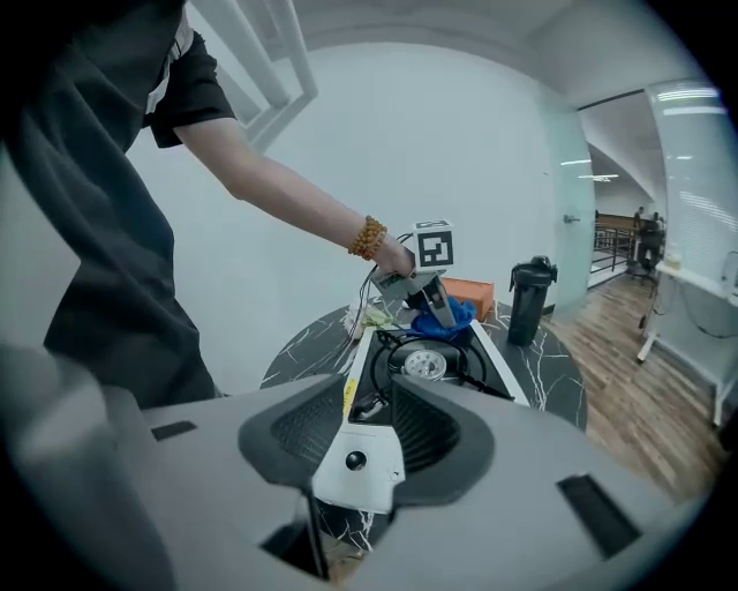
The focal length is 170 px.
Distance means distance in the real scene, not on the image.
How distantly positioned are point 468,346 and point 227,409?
1.090 ft

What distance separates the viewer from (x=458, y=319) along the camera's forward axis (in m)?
0.307

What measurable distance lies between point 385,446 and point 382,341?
0.204m

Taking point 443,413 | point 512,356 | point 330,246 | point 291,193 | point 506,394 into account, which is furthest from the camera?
point 330,246

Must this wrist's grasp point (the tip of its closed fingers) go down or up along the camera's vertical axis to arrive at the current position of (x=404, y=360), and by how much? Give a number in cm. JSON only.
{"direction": "down", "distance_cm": 6.6}

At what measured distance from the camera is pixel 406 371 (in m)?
0.266

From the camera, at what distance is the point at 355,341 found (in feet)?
1.659

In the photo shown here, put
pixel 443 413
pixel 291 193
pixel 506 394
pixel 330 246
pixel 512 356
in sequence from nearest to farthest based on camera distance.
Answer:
pixel 443 413, pixel 506 394, pixel 291 193, pixel 512 356, pixel 330 246

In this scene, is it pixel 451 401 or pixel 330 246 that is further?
pixel 330 246

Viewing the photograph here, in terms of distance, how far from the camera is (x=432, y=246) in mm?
248

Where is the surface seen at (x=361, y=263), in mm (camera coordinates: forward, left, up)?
(889, 39, 147)

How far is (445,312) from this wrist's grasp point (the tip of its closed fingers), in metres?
0.228

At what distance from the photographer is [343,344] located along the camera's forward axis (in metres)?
0.500

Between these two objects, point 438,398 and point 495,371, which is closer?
point 438,398

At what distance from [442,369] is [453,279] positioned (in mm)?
486

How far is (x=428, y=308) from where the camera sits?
0.318 meters

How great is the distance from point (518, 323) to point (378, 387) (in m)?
0.365

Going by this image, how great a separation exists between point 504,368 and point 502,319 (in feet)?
1.066

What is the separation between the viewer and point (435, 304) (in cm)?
28.5

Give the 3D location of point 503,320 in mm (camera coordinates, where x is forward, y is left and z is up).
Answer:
(457, -415, -87)

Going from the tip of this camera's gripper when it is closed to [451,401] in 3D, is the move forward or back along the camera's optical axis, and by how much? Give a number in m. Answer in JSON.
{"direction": "back", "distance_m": 0.043}

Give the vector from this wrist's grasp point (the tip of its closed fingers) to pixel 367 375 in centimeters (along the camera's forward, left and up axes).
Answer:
(16.1, -0.4, -8.3)

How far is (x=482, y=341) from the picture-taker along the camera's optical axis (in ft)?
0.932

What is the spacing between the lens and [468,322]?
302mm

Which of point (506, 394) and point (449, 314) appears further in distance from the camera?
point (449, 314)

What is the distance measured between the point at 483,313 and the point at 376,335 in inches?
14.27

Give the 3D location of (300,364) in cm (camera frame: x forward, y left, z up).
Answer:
(44.0, 18.8, -19.7)
